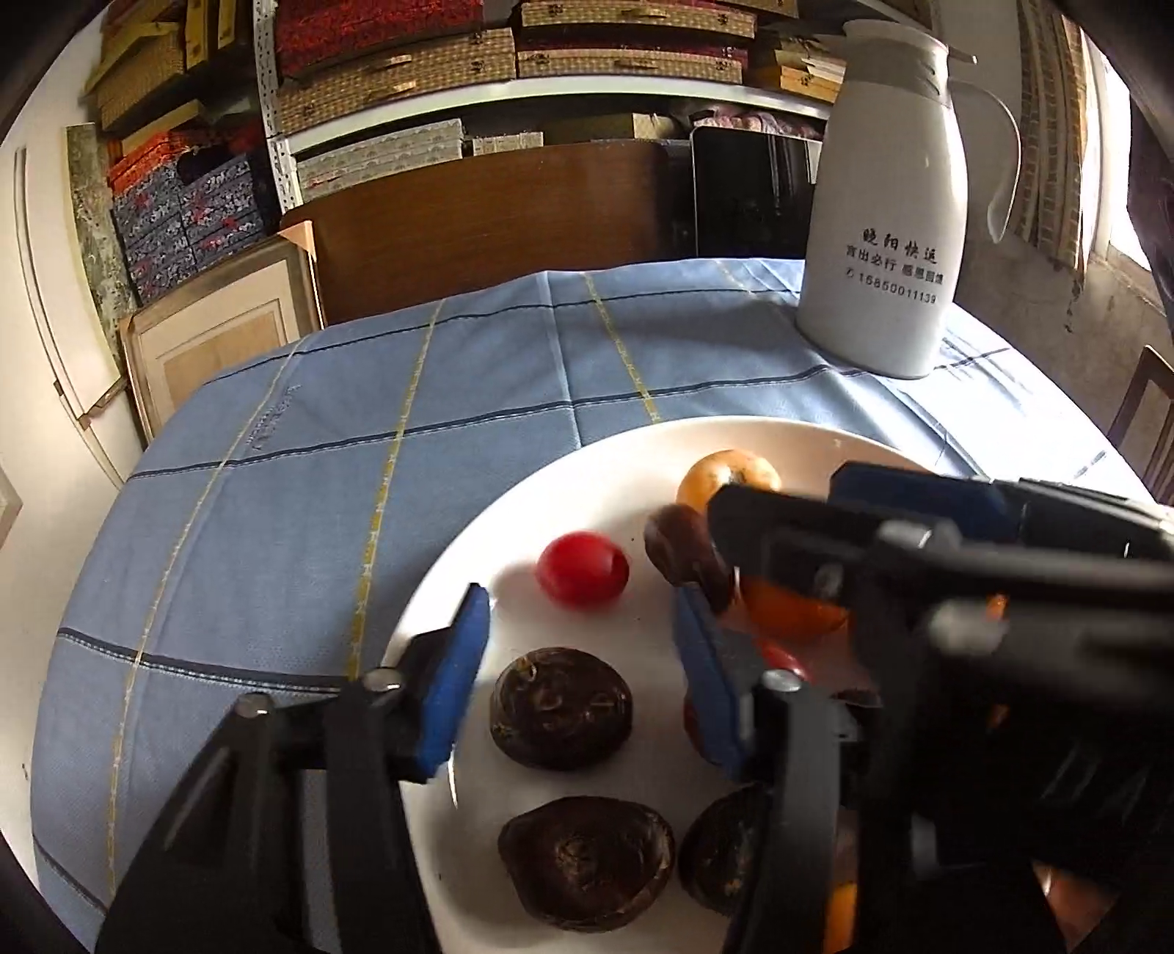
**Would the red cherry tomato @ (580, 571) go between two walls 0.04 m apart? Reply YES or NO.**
YES.

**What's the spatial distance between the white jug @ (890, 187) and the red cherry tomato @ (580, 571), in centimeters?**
Approx. 33 cm.

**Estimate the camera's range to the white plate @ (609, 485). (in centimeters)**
Approx. 18 cm.

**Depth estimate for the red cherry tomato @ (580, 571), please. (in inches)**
Approx. 6 in.

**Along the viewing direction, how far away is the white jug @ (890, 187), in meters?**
Approx. 0.21 m.

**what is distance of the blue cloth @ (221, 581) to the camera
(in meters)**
Approx. 0.18 m.

